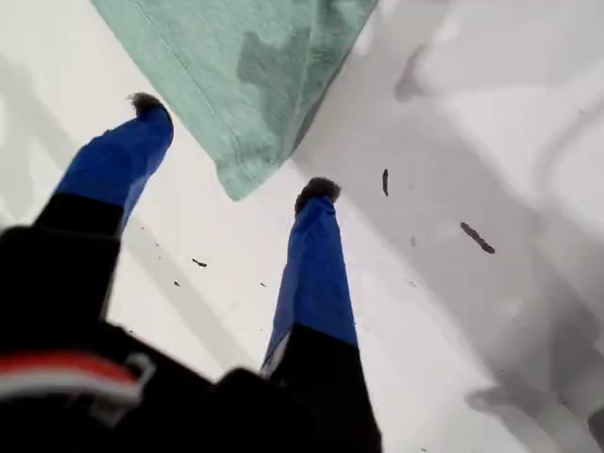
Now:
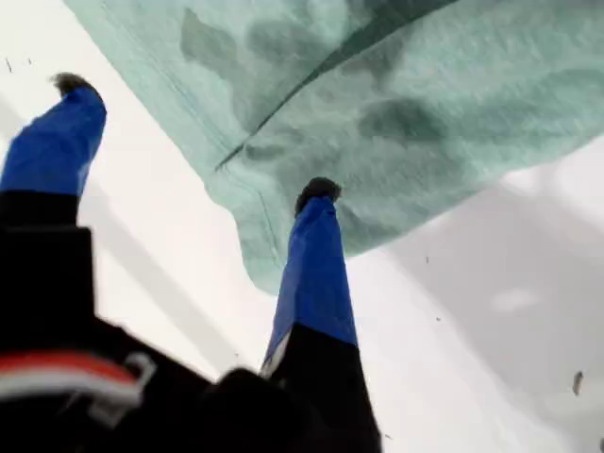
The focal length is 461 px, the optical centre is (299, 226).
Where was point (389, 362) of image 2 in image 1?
[262, 215]
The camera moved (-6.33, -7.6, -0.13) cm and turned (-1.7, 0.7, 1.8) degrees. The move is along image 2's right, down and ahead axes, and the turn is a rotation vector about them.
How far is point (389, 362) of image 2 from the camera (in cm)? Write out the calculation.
Match in image 1: (262, 215)
Lens distortion: small
Without the rotation = (262, 215) rotated by (1.7, -0.7, -1.8) degrees = (256, 203)
Shift in y = 203 − 362 = -159 px
Pixels from centre = 203 − 226 = -23 px
Depth = (focal length × move down − pixels from centre × move ahead) / shift = (461 × (-7.6) − (-23) × (-0.13)) / (-159) = (-3503.6 − 2.99) / (-159) = -3506.59 / (-159) = 22.1 cm
